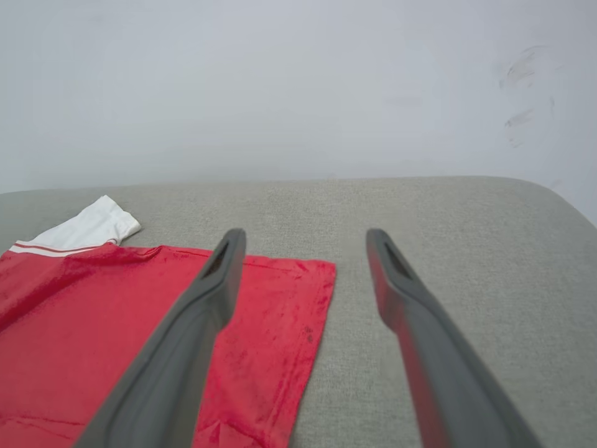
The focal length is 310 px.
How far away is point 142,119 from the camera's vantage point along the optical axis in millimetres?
642

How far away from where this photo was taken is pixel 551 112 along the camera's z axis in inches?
21.09

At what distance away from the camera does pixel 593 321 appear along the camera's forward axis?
247 mm

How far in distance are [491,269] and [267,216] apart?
0.259m

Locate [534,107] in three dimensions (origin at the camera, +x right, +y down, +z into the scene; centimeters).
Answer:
(42.9, -21.3, 53.4)

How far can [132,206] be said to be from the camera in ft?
1.505

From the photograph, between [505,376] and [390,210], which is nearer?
[505,376]

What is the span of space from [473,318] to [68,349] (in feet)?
1.168

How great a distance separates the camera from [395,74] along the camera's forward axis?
53.4 cm

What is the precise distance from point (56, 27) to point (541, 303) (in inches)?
33.93

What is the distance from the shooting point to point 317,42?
0.519 m

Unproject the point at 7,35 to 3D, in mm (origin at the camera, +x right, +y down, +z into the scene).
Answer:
(-583, -377, 571)

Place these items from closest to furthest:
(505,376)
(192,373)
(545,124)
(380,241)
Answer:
(192,373), (380,241), (505,376), (545,124)

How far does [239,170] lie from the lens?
686mm

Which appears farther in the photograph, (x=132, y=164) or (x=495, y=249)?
(x=132, y=164)

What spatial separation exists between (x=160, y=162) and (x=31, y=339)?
0.496 m

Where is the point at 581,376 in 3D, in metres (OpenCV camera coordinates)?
(0.209, 0.113, 0.213)

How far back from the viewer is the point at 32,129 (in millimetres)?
692

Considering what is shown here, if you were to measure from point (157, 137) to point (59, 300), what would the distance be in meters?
0.448

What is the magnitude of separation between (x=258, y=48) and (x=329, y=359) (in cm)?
52.4

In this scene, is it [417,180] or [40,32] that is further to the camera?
[40,32]

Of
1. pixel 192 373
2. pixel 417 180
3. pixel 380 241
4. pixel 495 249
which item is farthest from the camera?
pixel 417 180

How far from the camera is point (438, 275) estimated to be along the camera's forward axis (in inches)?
11.59
